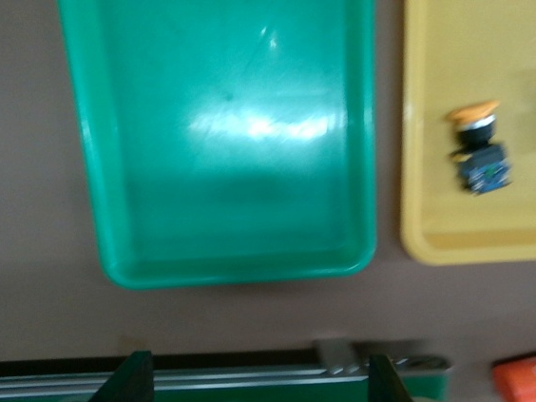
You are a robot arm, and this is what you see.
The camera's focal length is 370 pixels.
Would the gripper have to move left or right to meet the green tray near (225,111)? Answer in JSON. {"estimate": "left"}
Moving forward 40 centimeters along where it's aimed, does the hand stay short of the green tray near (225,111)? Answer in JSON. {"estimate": false}
